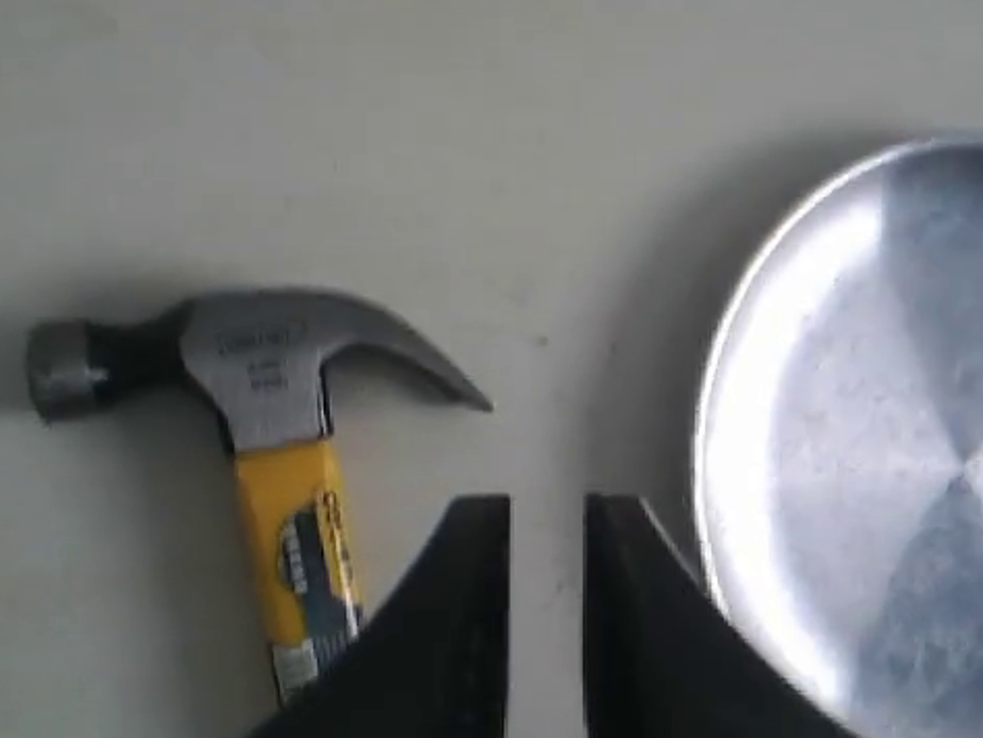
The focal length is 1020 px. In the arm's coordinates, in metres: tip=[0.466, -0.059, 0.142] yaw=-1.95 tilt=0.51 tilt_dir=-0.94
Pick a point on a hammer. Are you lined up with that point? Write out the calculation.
Hammer: pixel (251, 353)
Going straight down, the gripper lands at: (376, 454)
Error right in the picture ≈ -0.033 m
Error up in the picture ≈ 0.027 m
Picture right, in the arm's axes = (cos(yaw), sin(yaw)) = (cos(-1.95), sin(-1.95)) = (-0.370, -0.929)
Picture up, in the arm's axes = (-sin(yaw), cos(yaw)) = (0.929, -0.370)
Move = error right × picture right + error up × picture up = -0.033 × (-0.370, -0.929) + 0.027 × (0.929, -0.370) = (0.037, 0.021) m
Target = tip + move = (0.466, -0.059) + (0.037, 0.021) = (0.503, -0.038) m
Length of the move = √(0.037² + 0.021²) = 0.043 m
Lined up (within 0.02 m)? 0.043 ≥ 0.02, so no
